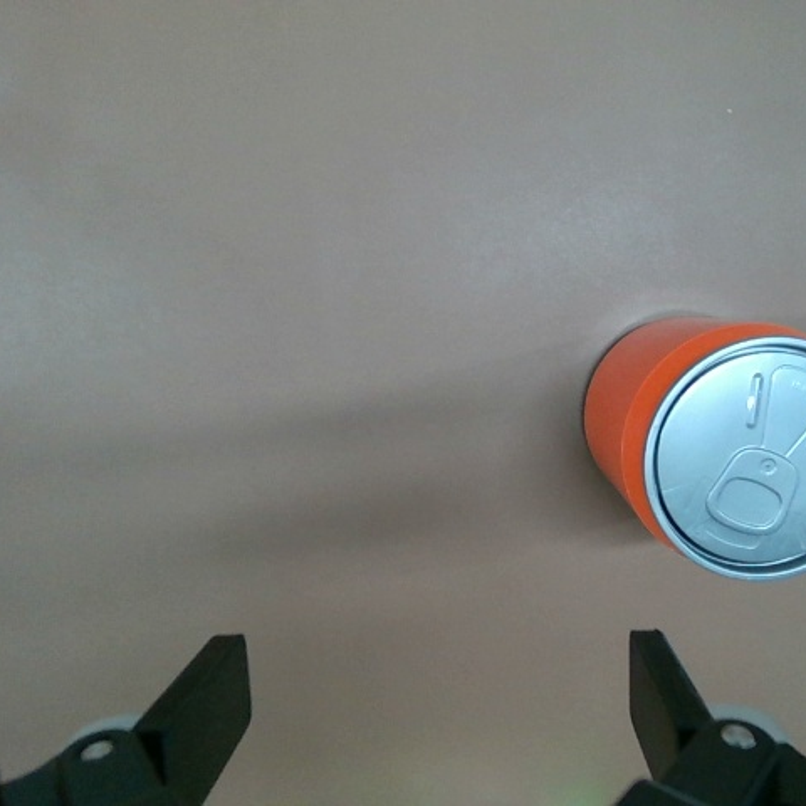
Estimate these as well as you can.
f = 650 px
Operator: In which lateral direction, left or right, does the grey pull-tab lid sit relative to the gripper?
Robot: right
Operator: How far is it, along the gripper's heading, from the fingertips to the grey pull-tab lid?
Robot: ~26.5 cm
